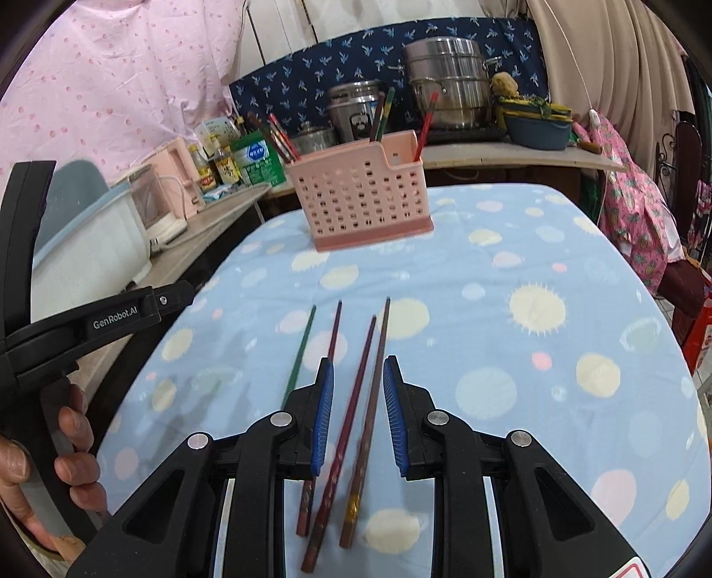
[INFO] range point [529, 345] to point [454, 243] (inches): 7
[INFO] depth of point [247, 205] (inches): 24
[INFO] point [255, 406] distance from lens (inches): 9
[INFO] 3D dist point [247, 205] to point [255, 406] (inches): 21
[INFO] point [567, 277] camera distance (inches): 10
[INFO] depth diff point [298, 297] - point [529, 345] (inches): 6
[INFO] point [454, 243] distance from lens (inches): 14
[INFO] point [402, 137] camera distance (inches): 14
